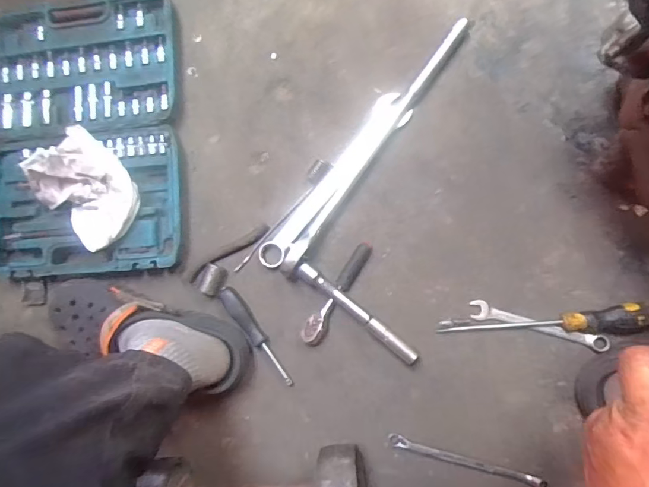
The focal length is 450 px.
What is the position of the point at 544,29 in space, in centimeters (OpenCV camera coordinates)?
(29.2, -28.4, 60.6)

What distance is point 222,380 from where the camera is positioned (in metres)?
0.539

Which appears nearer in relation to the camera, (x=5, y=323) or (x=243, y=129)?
(x=243, y=129)

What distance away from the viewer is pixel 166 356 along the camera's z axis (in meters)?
0.486

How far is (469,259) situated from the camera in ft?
1.951

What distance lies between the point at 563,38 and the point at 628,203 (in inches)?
9.16

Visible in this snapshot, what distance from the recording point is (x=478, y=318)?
1.901ft

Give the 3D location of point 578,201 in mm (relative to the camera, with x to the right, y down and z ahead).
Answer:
(324, -53, 584)

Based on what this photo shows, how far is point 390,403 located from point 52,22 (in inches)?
29.04

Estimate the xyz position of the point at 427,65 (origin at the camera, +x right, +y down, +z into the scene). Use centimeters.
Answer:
(13.7, -23.7, 60.2)

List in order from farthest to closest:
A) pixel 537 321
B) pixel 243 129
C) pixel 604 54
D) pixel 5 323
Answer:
pixel 5 323, pixel 243 129, pixel 537 321, pixel 604 54

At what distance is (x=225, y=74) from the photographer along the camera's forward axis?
0.650 metres

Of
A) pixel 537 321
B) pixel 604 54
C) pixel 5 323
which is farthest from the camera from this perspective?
pixel 5 323

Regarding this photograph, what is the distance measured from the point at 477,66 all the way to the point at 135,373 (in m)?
0.559

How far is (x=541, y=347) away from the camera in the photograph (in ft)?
1.894

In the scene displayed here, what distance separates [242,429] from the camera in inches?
23.53

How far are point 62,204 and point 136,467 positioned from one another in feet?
1.424

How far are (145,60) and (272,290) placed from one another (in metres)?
0.379

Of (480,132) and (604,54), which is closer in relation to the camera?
(604,54)

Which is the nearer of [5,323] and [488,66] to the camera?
[488,66]

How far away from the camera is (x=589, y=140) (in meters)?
0.586

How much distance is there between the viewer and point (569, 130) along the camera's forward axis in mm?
590

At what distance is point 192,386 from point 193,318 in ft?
0.350
